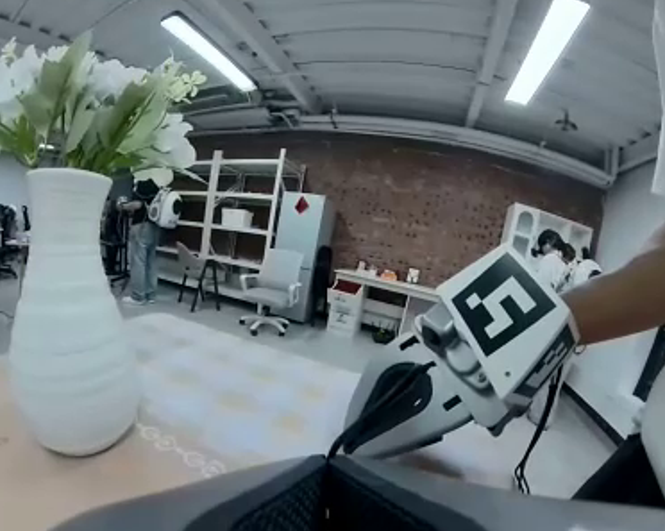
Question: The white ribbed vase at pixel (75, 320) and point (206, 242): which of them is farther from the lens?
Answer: Point (206, 242) is farther.

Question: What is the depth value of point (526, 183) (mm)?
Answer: Close to 3059 millimeters.

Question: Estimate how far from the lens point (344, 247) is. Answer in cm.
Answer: Roughly 365.0 centimeters.

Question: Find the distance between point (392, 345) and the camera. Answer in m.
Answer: The camera is 0.225 meters from point (392, 345).

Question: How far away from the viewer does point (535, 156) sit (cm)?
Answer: Its depth is about 282.2 centimeters.

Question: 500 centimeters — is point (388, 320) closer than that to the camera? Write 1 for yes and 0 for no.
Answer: 1

